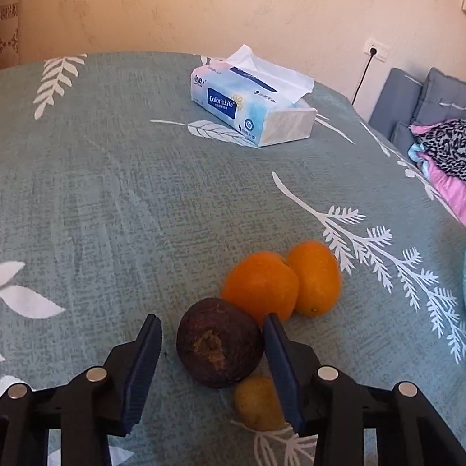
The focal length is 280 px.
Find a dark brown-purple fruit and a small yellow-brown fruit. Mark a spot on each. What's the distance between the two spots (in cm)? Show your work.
Dark brown-purple fruit: at (219, 349), depth ≈ 10.9 cm
Small yellow-brown fruit: at (256, 403), depth ≈ 10.2 cm
Offset across the image ≈ 2.7 cm
Depth offset = 10.9 - 10.2 = 0.7 cm
Distance = sqrt(offset across the image^2 + depth offset^2) = sqrt(2.7^2 + 0.7^2) = 2.8 cm
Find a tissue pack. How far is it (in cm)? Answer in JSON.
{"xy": [251, 101], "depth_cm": 23.6}
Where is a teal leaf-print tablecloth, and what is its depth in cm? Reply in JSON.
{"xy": [57, 205], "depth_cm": 16.7}
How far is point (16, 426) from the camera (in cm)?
4.9
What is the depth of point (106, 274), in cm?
14.6
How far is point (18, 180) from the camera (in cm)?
17.2
